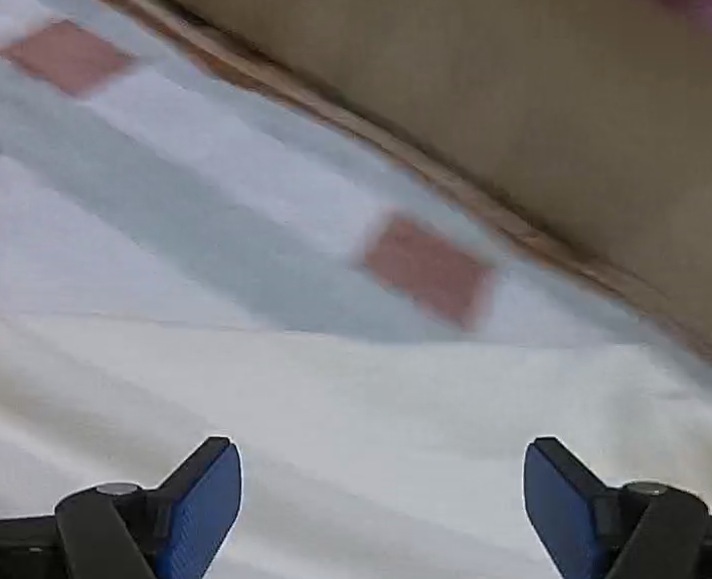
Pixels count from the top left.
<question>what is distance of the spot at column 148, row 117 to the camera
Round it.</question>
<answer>It's 0.39 metres away.</answer>
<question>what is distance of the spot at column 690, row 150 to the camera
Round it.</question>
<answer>It's 0.41 metres away.</answer>
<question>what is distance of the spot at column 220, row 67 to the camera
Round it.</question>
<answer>It's 0.46 metres away.</answer>
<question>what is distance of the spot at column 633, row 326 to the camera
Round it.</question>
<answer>It's 0.43 metres away.</answer>
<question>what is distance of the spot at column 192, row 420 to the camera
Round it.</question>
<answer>It's 0.28 metres away.</answer>
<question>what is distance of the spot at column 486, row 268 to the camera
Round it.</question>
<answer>It's 0.42 metres away.</answer>
